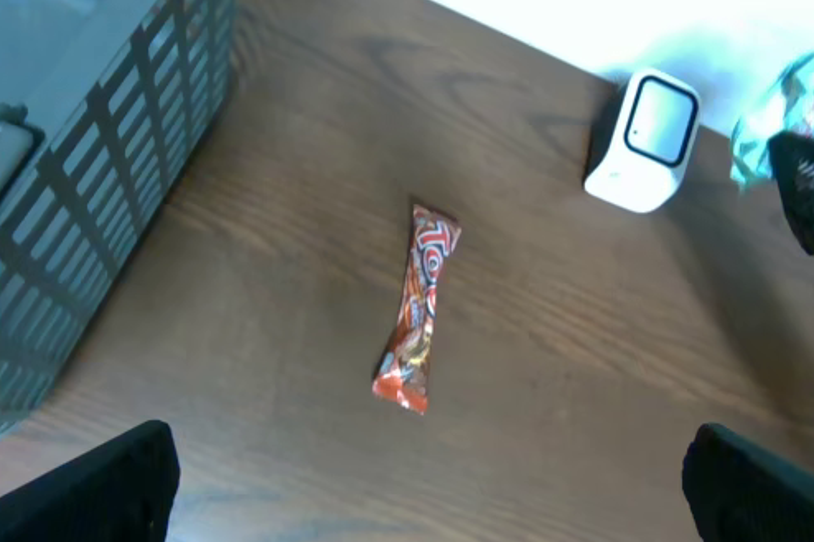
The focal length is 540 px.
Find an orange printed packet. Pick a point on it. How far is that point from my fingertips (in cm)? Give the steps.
Where the fingertips would meet: at (421, 453), depth ≈ 9.5 cm
Orange printed packet: at (399, 384), depth ≈ 45.3 cm
Forward = object depth − fingertip depth = 45.3 − 9.5 = 35.8 cm
Right of the fingertips ≈ -2.2 cm
Down from the fingertips ≈ 6.8 cm
Distance = √(forward² + right² + down²) = √(35.8² + (-2.2)² + 6.8²) = 36.5 cm
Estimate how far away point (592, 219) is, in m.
0.579
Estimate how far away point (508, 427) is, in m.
0.481
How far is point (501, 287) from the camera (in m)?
0.522
